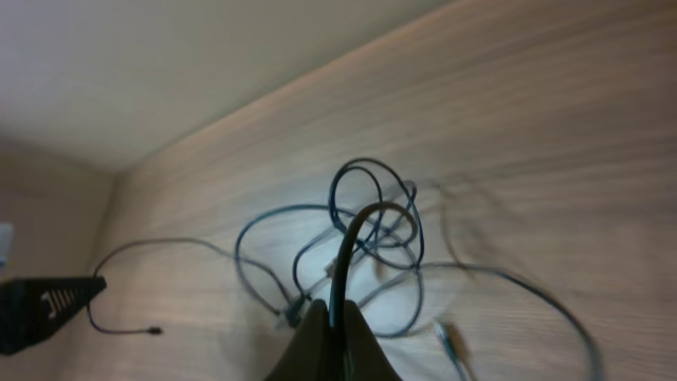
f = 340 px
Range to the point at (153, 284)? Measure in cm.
Roughly 64.4 cm.

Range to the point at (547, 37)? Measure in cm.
I'd say 31.8 cm.

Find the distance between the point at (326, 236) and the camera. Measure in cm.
I'd say 41.2 cm.

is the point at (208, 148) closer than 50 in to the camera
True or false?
true

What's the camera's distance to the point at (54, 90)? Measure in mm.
Estimated at 645 mm.

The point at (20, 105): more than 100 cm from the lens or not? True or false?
false

